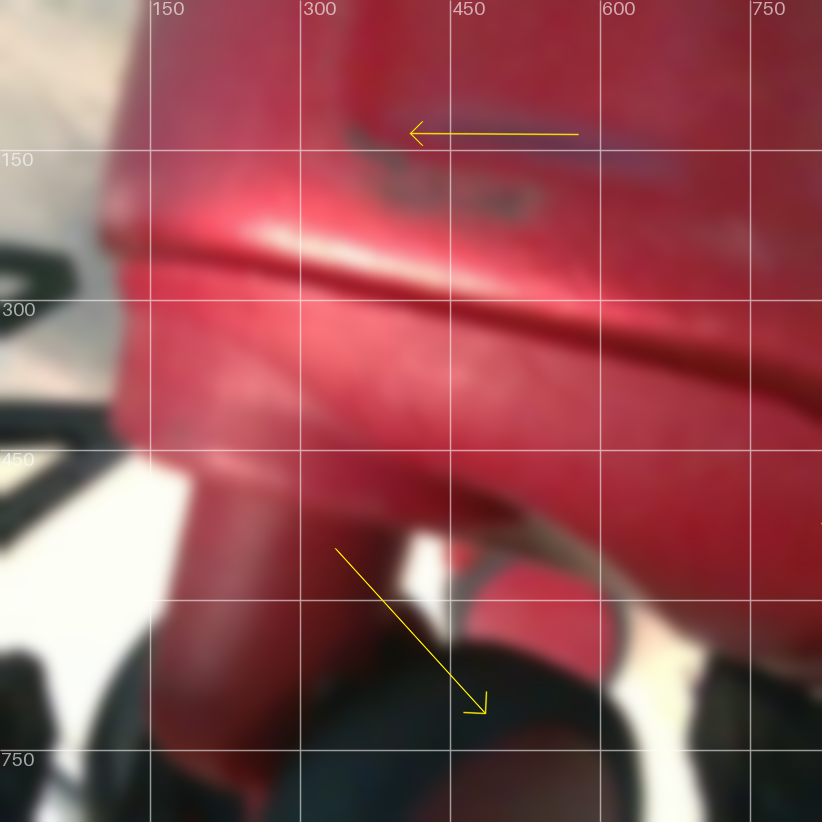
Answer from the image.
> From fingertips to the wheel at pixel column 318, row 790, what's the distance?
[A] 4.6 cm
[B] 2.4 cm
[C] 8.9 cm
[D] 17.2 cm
B
